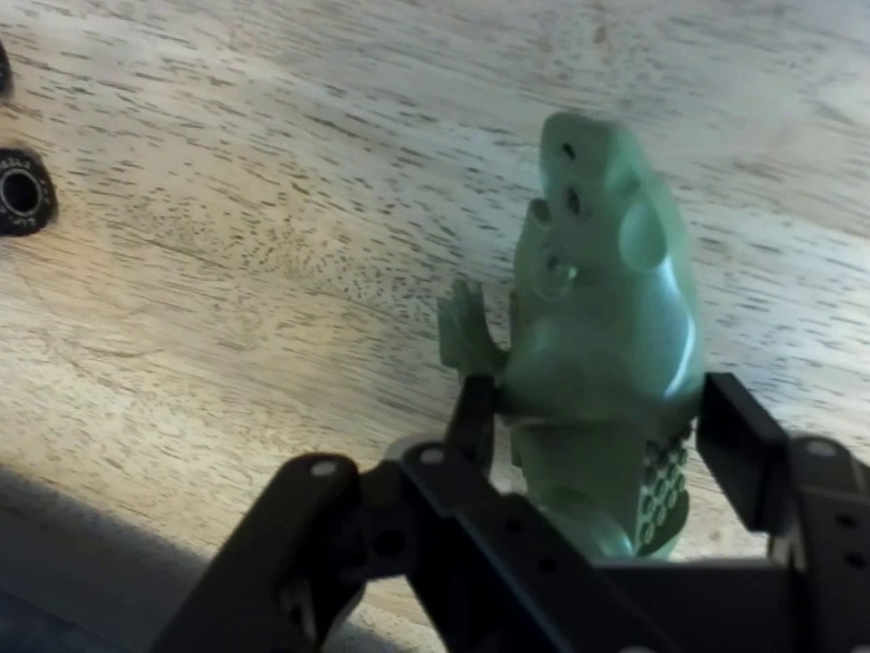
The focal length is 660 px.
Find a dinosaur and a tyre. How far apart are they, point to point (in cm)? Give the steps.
Dinosaur: pixel (607, 336), depth ≈ 14.1 cm
Tyre: pixel (18, 191), depth ≈ 21.3 cm
Offset in the image plane ≈ 18.0 cm
Depth offset = 21.3 - 14.1 = 7.2 cm
Total distance = √(offset in the image plane² + depth offset²) = √(18.0² + 7.2²) = 19.4 cm
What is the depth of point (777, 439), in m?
0.13
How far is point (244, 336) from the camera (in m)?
0.23
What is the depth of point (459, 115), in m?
0.18
